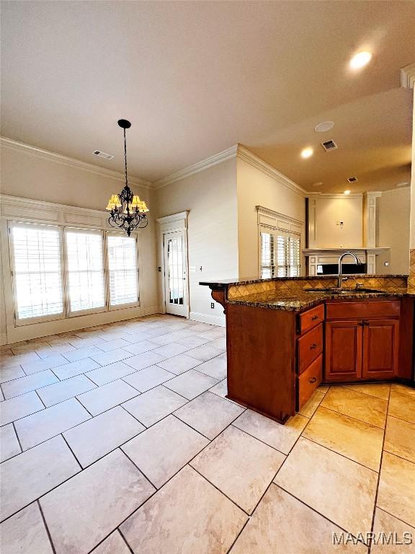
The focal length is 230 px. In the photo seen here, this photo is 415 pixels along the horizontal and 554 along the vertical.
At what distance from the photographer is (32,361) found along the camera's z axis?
3148 millimetres

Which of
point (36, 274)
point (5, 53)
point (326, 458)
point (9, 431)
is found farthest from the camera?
point (36, 274)

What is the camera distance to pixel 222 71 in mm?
2551

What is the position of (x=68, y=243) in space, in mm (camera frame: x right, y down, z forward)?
(-2810, -675, 4594)

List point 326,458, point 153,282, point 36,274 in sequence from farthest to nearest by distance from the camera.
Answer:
point 153,282 > point 36,274 > point 326,458

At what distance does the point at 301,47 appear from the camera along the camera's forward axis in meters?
2.30

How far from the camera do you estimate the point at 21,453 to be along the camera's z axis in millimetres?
1583

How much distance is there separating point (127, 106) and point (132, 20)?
1196mm

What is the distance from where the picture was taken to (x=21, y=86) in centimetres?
272

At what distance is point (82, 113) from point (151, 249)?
3285 millimetres

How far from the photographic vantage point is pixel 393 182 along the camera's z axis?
20.8 feet

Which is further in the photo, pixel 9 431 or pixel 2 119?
pixel 2 119

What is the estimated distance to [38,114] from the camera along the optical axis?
3.26 meters

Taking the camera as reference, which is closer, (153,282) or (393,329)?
(393,329)

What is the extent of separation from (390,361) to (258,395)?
59.2 inches

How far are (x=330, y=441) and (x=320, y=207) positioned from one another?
7135 millimetres

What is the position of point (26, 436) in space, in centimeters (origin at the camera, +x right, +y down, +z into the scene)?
(-139, 122, 175)

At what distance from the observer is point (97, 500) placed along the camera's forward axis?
4.06 ft

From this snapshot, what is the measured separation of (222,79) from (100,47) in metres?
1.30

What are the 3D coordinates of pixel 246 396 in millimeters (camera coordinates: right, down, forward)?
(352, 1069, 2043)

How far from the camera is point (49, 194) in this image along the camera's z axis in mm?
4391

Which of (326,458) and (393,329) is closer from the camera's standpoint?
(326,458)

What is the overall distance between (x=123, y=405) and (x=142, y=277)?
407 centimetres
